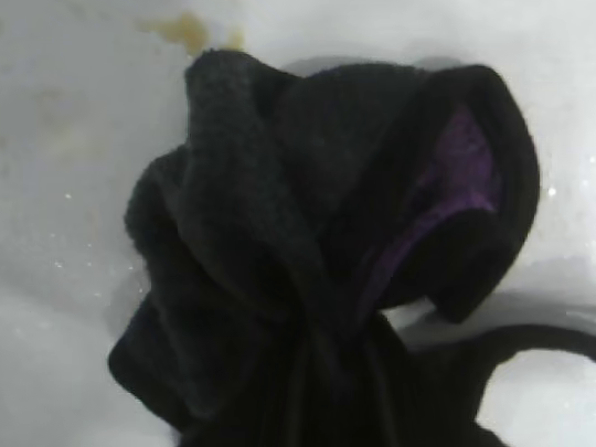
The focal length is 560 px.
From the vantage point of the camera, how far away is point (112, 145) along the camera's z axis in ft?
0.418

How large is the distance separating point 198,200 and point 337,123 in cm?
2.9

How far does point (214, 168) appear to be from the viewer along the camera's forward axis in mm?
101

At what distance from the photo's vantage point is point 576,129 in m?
0.115

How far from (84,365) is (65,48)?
0.074m

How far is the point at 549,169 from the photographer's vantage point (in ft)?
0.386

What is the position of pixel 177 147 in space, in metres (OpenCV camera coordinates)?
(-0.024, -0.015, 0.113)

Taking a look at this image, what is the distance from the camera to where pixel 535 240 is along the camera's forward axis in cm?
12.1

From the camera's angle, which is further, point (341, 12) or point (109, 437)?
point (109, 437)

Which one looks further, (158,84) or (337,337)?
(158,84)

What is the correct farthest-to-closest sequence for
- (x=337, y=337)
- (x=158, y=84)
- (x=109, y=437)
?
(x=109, y=437) → (x=158, y=84) → (x=337, y=337)

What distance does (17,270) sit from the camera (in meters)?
0.137

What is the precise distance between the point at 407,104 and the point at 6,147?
0.090 m

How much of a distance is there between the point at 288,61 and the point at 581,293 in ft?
0.265

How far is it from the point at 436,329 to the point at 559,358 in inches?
1.09

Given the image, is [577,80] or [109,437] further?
[109,437]

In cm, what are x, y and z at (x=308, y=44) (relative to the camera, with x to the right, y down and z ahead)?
(0.2, -3.7, 11.8)

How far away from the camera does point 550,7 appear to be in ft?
0.365

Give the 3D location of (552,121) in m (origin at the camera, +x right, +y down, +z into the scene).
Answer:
(0.053, -0.021, 0.116)

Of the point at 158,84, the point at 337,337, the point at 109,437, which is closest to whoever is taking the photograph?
the point at 337,337

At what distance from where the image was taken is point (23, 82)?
0.127m

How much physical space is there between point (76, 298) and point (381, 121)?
8.3cm

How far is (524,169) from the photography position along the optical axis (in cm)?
11.3
